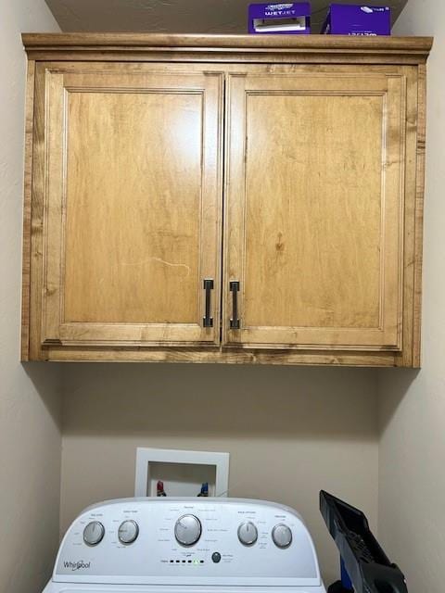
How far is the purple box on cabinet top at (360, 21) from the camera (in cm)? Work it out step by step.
Edge pixels: (325, 18), (391, 22)
True size ≈ 17.4 cm
Size in pixels = √((391 − 325)² + (22 − 18)²) = 66 px
Focal length ≈ 500 px
Depth = focal length × true size ÷ size in pixels = 500 × 17.4 ÷ 66 = 131.8 cm
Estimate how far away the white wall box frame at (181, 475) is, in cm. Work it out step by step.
Edge pixels: (135, 471), (229, 475)
True size ≈ 28.0 cm
Size in pixels = √((229 − 135)² + (475 − 471)²) = 94 px
Depth = focal length × true size ÷ size in pixels = 500 × 28.0 ÷ 94 = 148.9 cm
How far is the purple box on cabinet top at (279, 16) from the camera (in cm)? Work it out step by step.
Edge pixels: (247, 19), (310, 18)
True size ≈ 16.7 cm
Size in pixels = √((310 − 247)² + (19 − 18)²) = 63 px
Depth = focal length × true size ÷ size in pixels = 500 × 16.7 ÷ 63 = 132.5 cm
